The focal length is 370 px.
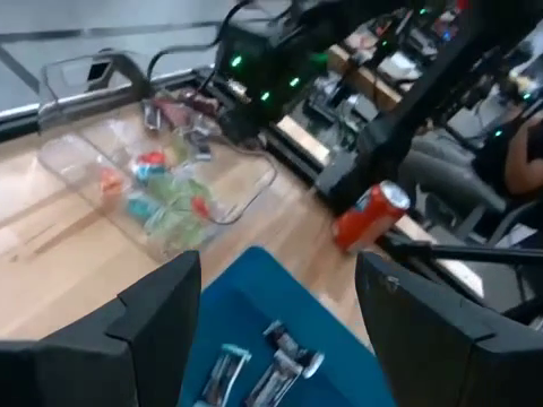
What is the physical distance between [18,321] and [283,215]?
39.0cm

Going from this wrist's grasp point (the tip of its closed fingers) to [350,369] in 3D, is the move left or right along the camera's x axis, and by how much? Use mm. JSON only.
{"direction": "right", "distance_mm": 85}

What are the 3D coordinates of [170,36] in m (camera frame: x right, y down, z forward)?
(-0.796, -1.309, 2.827)

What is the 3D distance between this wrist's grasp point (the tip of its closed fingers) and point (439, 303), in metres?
0.047

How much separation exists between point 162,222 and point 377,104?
1360 millimetres

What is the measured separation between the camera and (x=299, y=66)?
18.55 inches

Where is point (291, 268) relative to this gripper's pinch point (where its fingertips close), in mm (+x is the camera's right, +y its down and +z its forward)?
(24, 72, 413)

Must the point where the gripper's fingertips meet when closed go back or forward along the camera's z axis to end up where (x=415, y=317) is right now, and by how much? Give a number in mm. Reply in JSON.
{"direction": "back", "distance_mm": 34}

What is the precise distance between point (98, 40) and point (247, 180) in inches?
87.47

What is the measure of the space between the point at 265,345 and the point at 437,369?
1.210 feet

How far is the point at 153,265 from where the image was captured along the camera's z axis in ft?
1.320

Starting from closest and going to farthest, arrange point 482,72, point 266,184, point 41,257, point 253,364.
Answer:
point 41,257
point 253,364
point 482,72
point 266,184

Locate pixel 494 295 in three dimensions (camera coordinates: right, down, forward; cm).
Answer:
(44.2, 18.3, 74.7)

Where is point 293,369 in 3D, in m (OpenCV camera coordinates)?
(0.024, 0.182, 0.402)

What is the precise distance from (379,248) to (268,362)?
363 millimetres

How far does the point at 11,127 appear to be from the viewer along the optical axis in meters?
0.401

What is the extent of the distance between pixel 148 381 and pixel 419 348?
0.053 m

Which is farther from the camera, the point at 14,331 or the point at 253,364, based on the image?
the point at 253,364

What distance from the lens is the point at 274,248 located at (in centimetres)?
53.2

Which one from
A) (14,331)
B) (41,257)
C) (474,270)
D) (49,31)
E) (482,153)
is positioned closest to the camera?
(14,331)

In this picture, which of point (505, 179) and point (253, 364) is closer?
point (253, 364)

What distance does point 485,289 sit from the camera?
784 mm

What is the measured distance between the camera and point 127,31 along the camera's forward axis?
2535mm

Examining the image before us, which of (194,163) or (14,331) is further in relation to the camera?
(194,163)

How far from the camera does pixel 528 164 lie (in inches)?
64.96

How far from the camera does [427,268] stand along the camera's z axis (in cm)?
69.5

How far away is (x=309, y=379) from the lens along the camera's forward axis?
41.6 cm
